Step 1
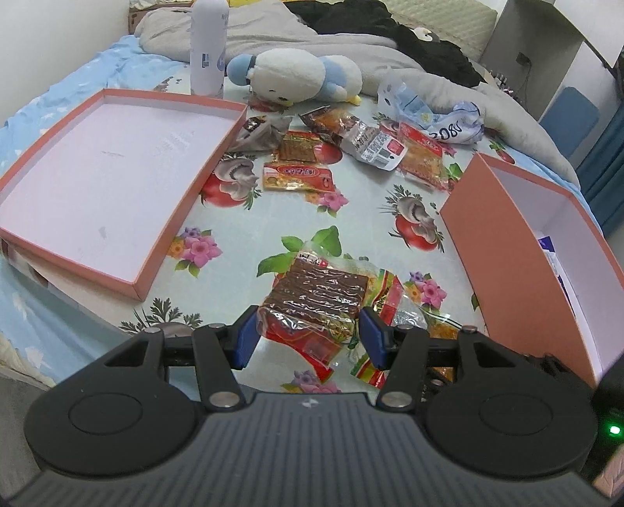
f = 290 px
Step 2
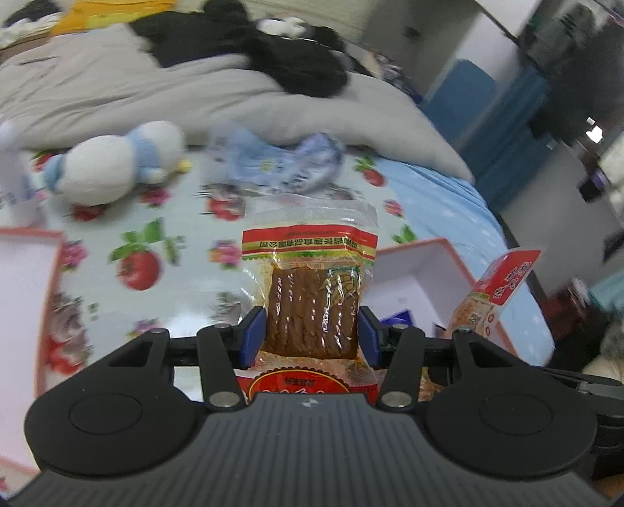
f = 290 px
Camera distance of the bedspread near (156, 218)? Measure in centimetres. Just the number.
43.5
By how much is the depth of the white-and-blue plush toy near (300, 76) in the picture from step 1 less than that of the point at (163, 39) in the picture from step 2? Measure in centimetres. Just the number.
21.6
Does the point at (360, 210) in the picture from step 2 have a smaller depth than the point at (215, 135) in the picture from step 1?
yes
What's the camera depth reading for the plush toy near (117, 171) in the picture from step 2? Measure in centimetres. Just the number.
35.9
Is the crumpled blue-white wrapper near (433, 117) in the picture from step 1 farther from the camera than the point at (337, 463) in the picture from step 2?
yes
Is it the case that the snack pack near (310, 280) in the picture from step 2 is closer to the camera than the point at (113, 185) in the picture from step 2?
yes
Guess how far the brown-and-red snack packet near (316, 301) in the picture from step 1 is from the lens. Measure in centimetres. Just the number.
16.1
